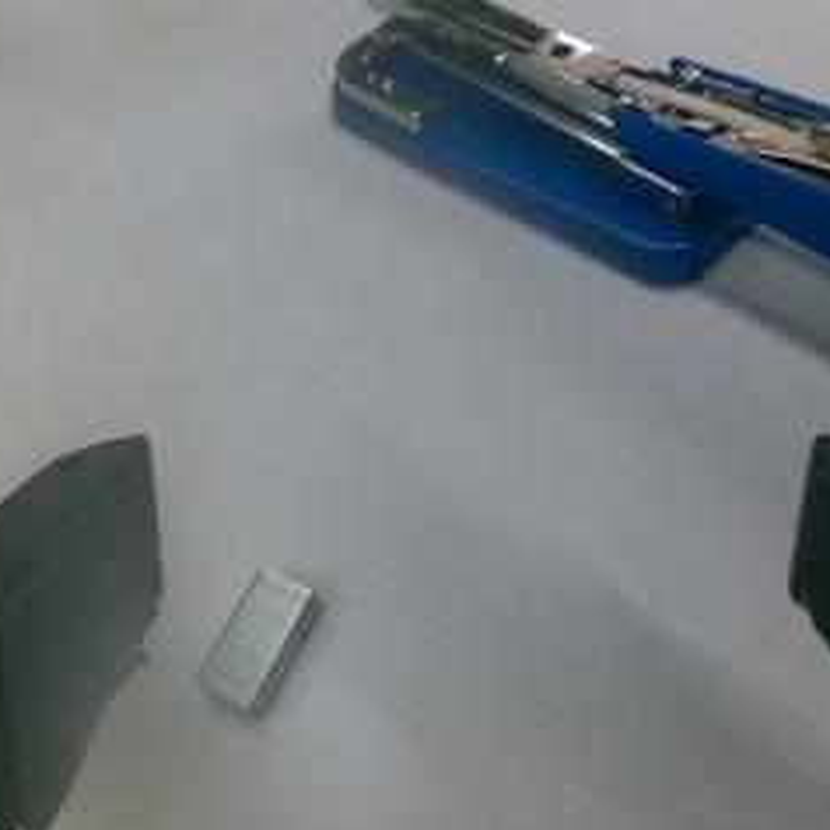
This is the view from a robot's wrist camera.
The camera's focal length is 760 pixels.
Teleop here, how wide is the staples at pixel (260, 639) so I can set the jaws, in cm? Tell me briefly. Somewhere near 1.4 cm.
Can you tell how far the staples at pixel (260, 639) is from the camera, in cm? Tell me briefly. 14.1 cm, roughly.
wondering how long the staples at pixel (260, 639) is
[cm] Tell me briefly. Maybe 2.5 cm.
